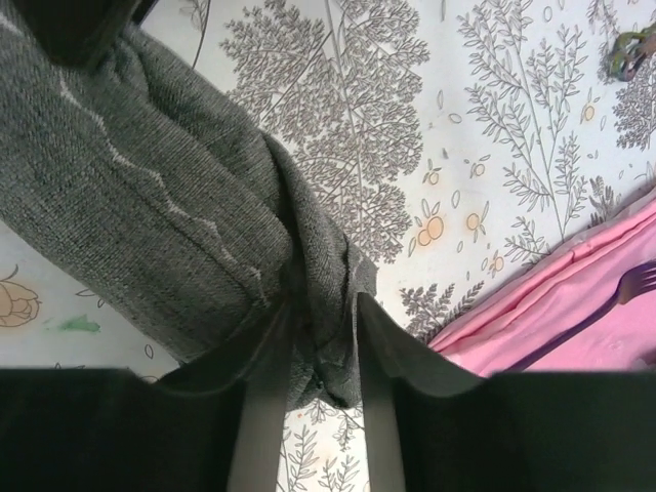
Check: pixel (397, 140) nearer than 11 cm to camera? No.
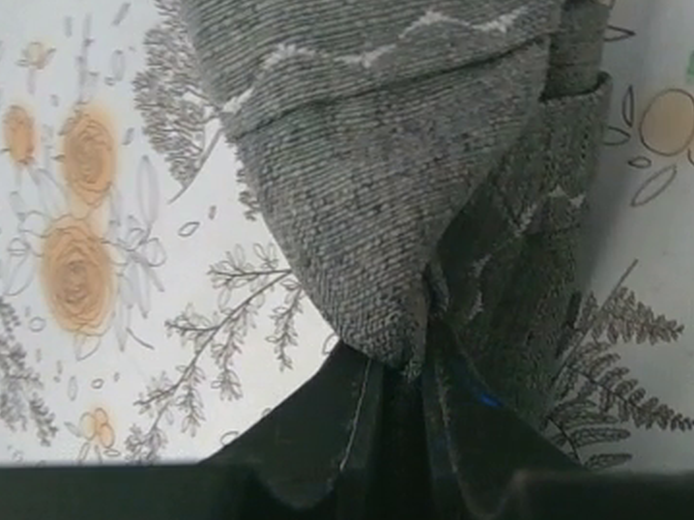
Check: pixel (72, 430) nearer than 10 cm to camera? No.
